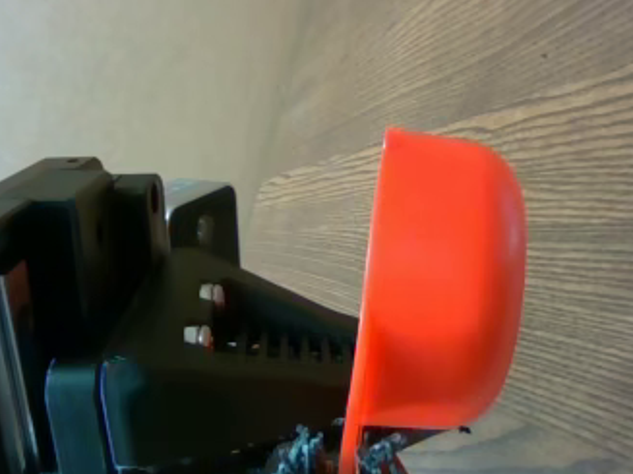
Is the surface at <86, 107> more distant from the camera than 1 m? nope
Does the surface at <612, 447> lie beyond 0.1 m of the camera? yep
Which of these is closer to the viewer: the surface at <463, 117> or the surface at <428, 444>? the surface at <428, 444>
